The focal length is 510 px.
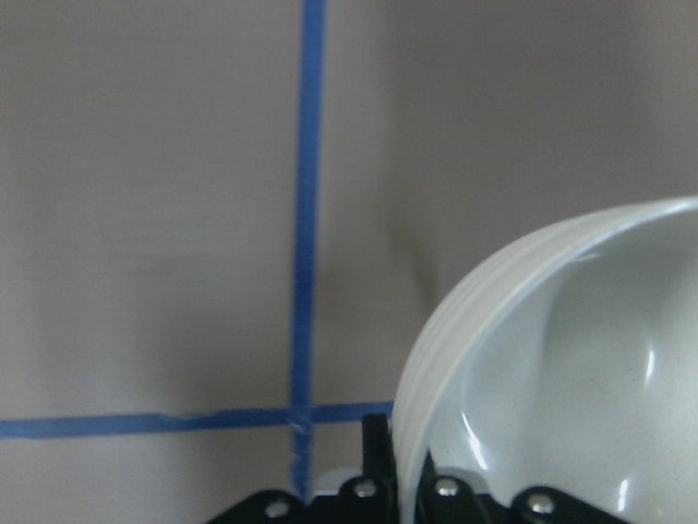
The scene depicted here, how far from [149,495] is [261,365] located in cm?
8.4

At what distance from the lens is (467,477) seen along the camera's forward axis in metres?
0.199

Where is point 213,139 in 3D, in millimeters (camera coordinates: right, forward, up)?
(-61, 222, 55)

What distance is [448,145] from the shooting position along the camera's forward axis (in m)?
0.236

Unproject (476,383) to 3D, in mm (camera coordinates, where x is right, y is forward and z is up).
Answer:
(52, 211, -50)

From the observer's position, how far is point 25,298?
22.1cm

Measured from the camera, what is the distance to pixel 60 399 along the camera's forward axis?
231 millimetres

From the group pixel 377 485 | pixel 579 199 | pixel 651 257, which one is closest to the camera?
pixel 377 485

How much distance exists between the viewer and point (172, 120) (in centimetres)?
21.8

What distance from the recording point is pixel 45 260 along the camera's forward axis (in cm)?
22.0

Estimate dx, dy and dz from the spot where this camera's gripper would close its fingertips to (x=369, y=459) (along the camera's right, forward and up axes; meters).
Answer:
(-0.008, -0.029, 0.007)

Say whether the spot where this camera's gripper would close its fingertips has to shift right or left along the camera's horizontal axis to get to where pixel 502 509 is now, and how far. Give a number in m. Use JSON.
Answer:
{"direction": "right", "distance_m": 0.021}

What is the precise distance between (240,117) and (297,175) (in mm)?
35

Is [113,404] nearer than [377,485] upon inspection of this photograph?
No

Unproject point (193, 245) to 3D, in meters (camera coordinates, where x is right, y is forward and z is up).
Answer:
(-0.071, 0.228, 0.009)

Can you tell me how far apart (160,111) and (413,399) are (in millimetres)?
163

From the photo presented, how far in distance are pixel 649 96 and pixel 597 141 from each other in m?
0.034

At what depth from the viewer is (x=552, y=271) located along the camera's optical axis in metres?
0.139

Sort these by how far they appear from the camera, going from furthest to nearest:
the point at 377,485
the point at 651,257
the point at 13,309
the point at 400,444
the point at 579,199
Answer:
the point at 579,199, the point at 13,309, the point at 651,257, the point at 400,444, the point at 377,485

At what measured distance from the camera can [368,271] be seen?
24.1cm

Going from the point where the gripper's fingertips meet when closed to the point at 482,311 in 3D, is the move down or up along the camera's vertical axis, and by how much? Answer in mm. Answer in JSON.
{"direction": "up", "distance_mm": 45}

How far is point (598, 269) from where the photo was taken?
206 millimetres

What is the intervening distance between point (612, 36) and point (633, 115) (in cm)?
3.8

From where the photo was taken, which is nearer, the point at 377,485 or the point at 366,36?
the point at 377,485

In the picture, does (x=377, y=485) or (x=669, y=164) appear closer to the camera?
(x=377, y=485)

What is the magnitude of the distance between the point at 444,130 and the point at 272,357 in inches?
5.28

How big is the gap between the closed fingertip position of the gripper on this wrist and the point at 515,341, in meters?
0.079
